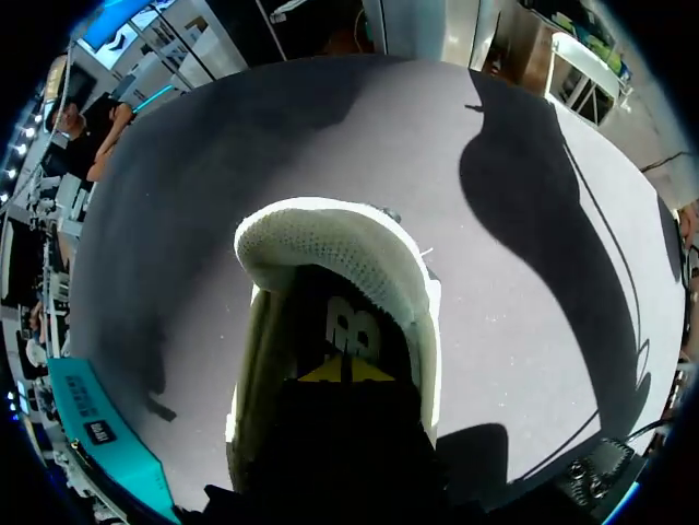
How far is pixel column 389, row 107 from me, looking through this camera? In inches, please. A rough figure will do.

It's about 7 in away.

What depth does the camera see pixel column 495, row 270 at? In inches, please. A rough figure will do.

It's about 6 in away.

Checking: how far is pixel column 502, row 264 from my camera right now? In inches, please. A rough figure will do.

Its depth is about 6 in.

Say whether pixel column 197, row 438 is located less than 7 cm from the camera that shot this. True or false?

False

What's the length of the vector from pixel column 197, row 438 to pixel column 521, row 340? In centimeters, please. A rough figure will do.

Estimated: 33 cm.

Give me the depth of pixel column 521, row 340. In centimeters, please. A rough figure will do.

I'd estimate 13 cm.

